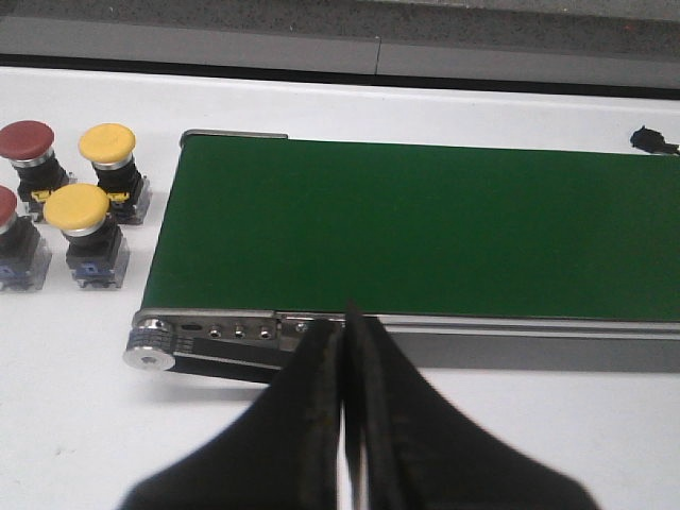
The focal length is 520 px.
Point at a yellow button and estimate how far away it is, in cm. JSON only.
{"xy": [107, 142], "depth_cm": 37.6}
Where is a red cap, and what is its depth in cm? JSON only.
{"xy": [24, 138], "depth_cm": 37.3}
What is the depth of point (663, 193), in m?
0.393
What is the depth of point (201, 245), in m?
0.331
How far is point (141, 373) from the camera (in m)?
0.349
